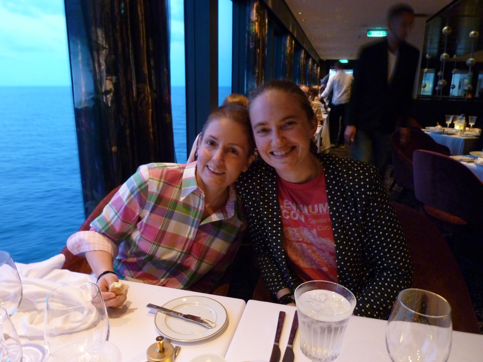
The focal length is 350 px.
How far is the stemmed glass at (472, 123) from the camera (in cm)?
382.0
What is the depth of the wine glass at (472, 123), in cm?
382.0
